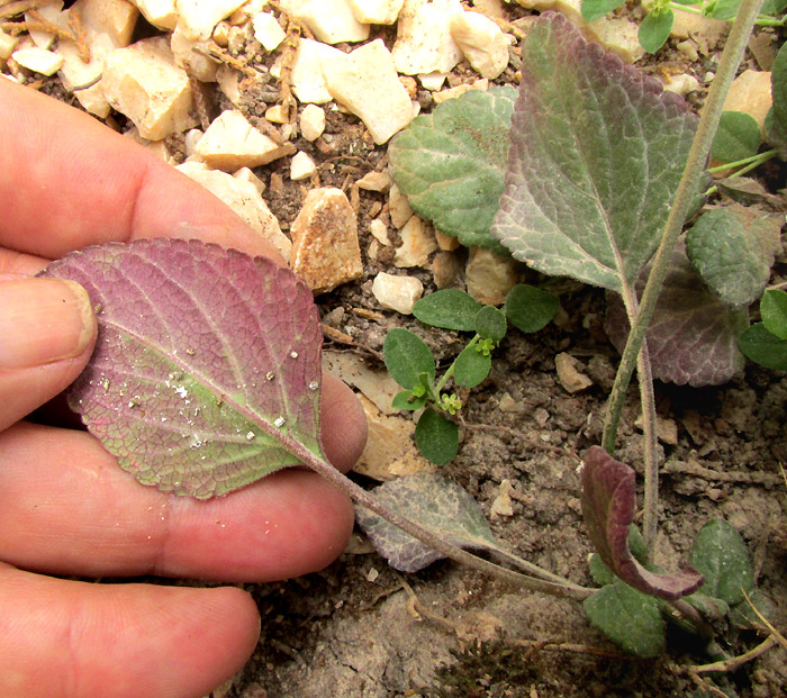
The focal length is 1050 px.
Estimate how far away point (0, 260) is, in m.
0.17
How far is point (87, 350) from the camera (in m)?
0.15
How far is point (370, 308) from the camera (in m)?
0.18
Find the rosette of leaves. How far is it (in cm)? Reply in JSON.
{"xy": [464, 365], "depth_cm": 16.8}
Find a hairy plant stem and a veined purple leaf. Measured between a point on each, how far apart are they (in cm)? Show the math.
Hairy plant stem: at (443, 544), depth ~ 14.9 cm
Veined purple leaf: at (198, 363), depth ~ 15.5 cm
Offset in the image plane ~ 4.4 cm
Depth offset = 15.5 - 14.9 = 0.6 cm
Total distance = sqrt(offset in the image plane**2 + depth offset**2) = sqrt(4.4**2 + 0.6**2) = 4.4 cm
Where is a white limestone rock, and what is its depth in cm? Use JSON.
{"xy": [241, 201], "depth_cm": 17.5}
